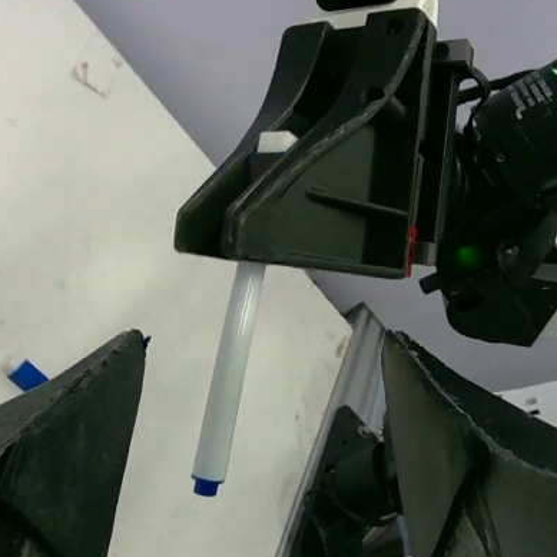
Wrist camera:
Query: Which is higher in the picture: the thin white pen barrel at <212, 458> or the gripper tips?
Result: the gripper tips
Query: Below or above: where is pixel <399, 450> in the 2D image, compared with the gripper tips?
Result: below
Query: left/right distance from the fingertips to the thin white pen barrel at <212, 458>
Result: left by 1.8 centimeters
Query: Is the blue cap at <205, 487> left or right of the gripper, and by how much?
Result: left by 2.0 centimeters
